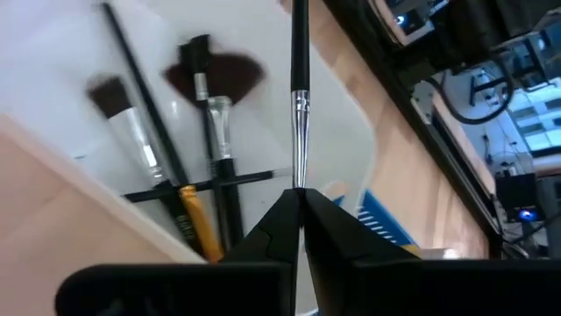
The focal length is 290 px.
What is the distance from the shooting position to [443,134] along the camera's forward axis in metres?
0.460

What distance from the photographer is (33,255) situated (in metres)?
0.133

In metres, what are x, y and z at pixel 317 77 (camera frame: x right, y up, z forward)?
(0.026, 0.052, 0.190)

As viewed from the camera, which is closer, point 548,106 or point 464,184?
point 464,184

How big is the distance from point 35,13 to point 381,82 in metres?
0.375

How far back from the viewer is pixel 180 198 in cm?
17.3

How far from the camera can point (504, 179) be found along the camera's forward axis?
9.659 ft

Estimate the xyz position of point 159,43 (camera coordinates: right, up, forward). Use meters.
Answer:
(-0.082, 0.077, 0.194)

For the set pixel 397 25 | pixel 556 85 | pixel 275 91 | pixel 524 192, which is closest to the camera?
pixel 275 91

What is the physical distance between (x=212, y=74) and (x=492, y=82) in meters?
4.702

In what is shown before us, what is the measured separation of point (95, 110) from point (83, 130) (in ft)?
0.045

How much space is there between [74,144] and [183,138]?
0.061 meters

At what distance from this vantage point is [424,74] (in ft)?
1.230

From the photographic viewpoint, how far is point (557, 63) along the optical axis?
134.15 inches

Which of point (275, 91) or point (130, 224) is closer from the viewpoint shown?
point (130, 224)

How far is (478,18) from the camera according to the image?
1.004 ft

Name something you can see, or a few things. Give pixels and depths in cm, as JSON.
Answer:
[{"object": "thin dark brush", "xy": [298, 53], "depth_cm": 11.5}, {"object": "silver ferrule", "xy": [299, 171], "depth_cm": 10.6}]

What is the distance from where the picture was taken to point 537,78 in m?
3.599
